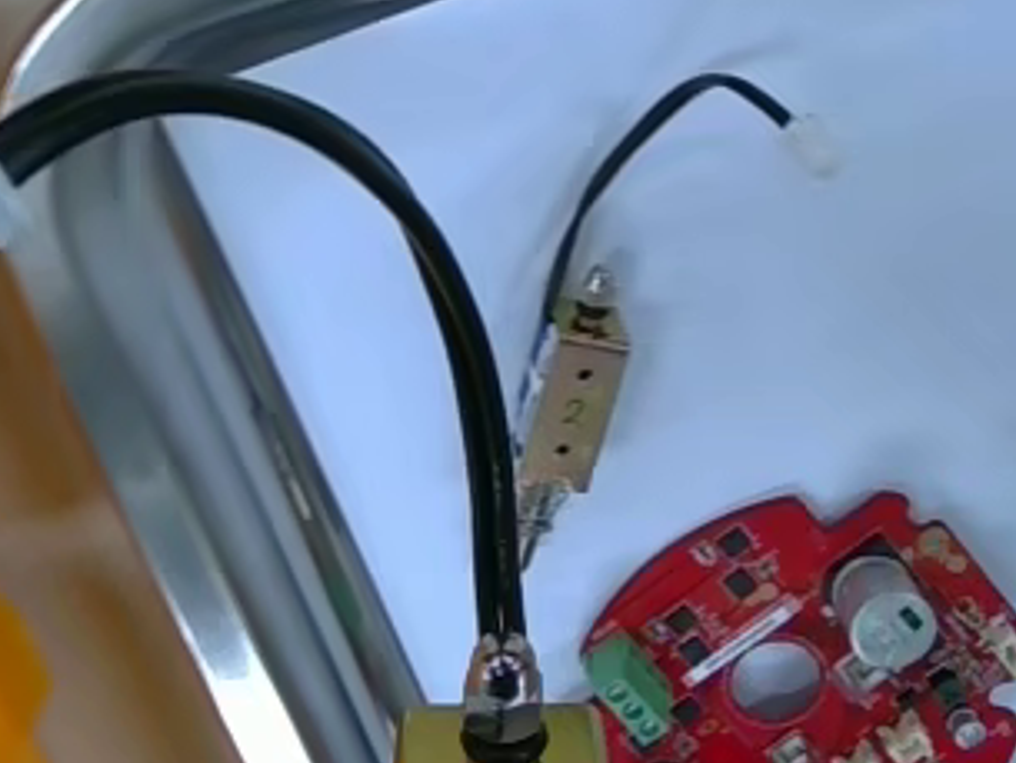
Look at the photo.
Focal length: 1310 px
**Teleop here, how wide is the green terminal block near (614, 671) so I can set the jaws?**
0.012 metres.

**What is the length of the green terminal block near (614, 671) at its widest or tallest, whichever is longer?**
0.020 metres.

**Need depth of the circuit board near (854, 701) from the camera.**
0.261 metres.

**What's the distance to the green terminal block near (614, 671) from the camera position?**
0.251 metres.

